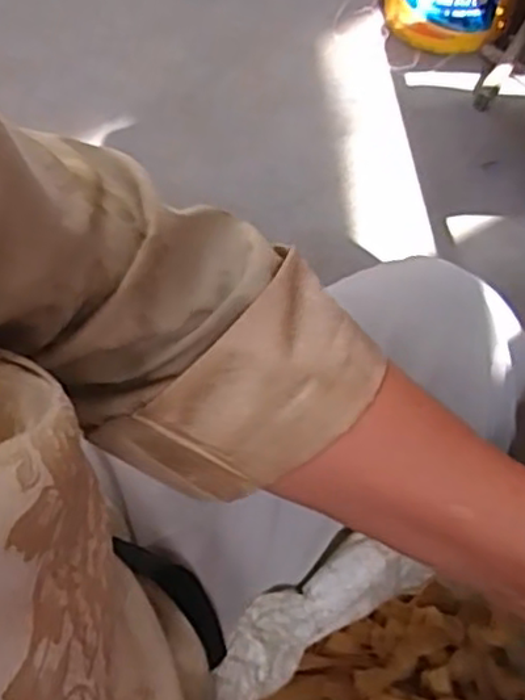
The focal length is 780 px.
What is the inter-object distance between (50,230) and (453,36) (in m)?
1.278

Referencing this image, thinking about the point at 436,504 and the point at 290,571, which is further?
the point at 290,571

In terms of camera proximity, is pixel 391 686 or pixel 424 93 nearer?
pixel 391 686

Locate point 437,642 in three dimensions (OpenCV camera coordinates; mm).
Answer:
(125, 206, 587)

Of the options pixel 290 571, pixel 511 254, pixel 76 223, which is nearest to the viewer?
pixel 76 223

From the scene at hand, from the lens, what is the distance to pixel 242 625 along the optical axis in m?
0.483

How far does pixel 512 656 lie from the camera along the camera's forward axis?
0.587m

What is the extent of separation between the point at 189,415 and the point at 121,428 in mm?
30

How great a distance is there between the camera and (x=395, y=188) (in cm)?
116.5

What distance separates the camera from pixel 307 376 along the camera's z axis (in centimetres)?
29.8

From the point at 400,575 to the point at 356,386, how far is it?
0.989ft

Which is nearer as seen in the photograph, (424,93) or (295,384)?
(295,384)

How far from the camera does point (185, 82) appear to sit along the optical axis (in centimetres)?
134.7

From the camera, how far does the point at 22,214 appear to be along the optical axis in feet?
0.796

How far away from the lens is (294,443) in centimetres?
30.5

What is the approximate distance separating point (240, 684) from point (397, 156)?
35.60 inches

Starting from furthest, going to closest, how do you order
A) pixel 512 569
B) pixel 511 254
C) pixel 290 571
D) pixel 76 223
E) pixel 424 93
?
pixel 424 93 → pixel 511 254 → pixel 290 571 → pixel 512 569 → pixel 76 223

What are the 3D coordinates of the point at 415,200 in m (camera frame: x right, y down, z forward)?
(0.228, -0.225, 1.152)

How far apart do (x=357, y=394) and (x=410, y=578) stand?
1.020 ft

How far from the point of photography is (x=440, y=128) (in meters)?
1.252

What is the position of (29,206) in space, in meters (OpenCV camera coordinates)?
(-0.074, -0.046, 0.244)

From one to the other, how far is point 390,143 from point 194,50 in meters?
0.415

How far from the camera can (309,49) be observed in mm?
1355
